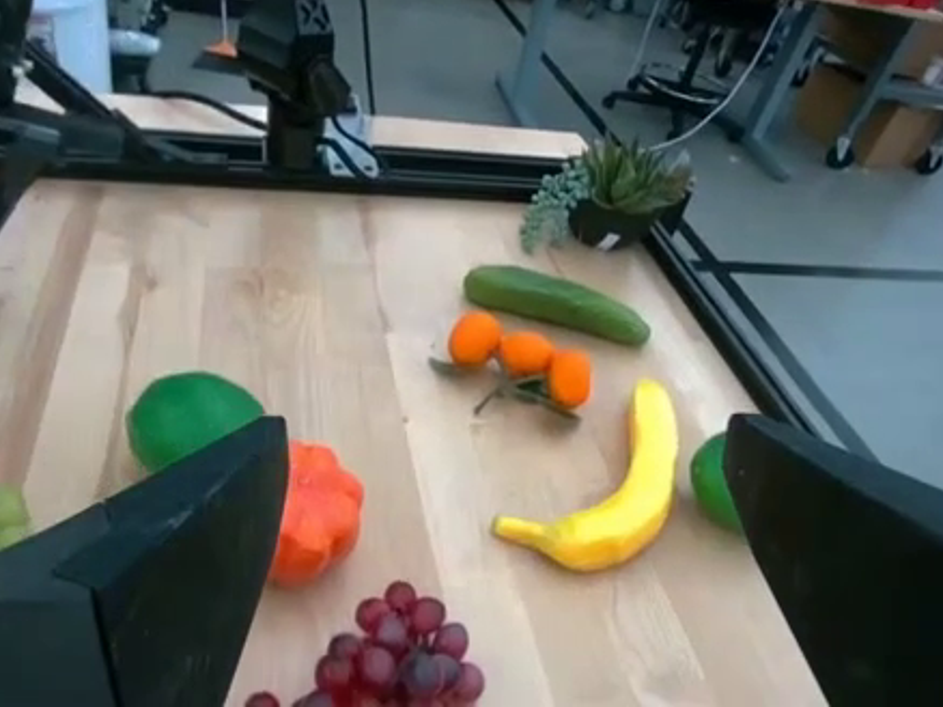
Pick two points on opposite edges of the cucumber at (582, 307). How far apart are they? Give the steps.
Actual size ≈ 15.8 cm
Opposite edges: (467, 277), (646, 325)
Size in pixels = √((646 - 467)² + (325 - 277)²) = 185 px
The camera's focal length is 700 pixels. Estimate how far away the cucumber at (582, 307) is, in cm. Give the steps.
Distance = focal length · actual size / size in pixels = 700 · 15.8 / 185 = 59.8 cm
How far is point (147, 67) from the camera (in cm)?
255.1
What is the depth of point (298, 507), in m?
0.36
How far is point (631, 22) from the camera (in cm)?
431.1
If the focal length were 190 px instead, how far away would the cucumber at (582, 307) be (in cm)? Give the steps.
Distance = focal length · actual size / size in pixels = 190 · 15.8 / 185 = 16.2 cm
